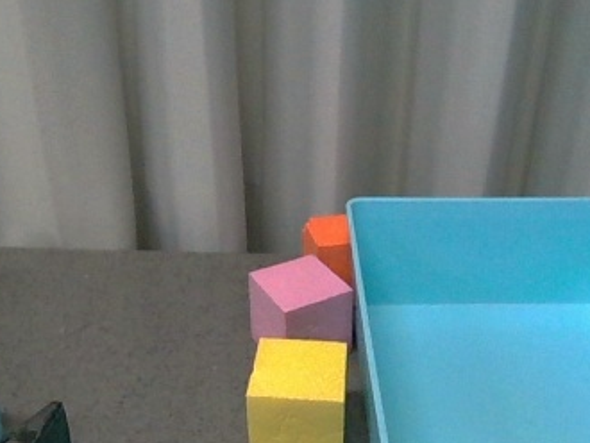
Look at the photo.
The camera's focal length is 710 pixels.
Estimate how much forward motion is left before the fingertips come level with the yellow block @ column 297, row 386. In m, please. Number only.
0.264
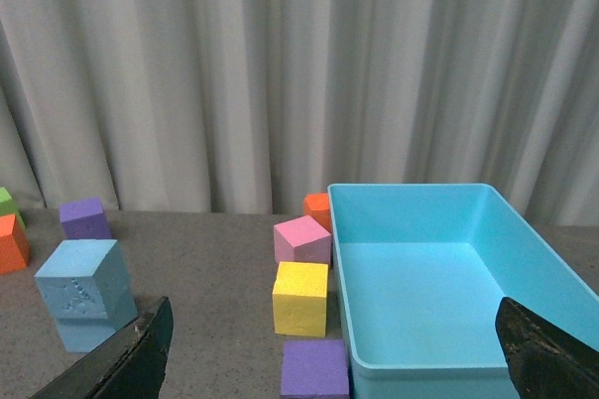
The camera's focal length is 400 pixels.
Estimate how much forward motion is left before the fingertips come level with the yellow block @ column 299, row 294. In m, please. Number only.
0.255
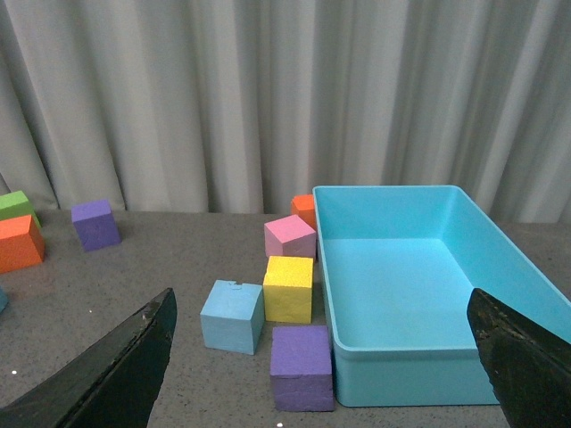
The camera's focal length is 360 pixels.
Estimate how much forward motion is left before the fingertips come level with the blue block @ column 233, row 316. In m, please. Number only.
0.214
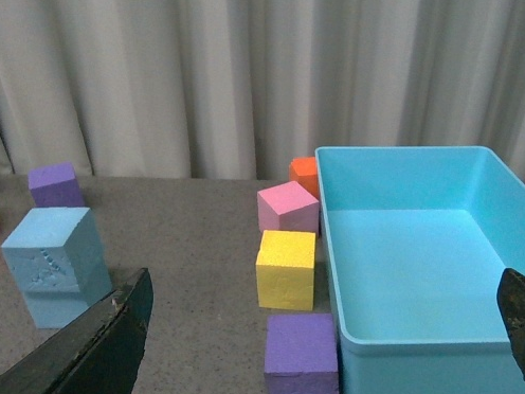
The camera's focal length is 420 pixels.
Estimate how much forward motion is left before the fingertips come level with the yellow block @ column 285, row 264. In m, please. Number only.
0.256
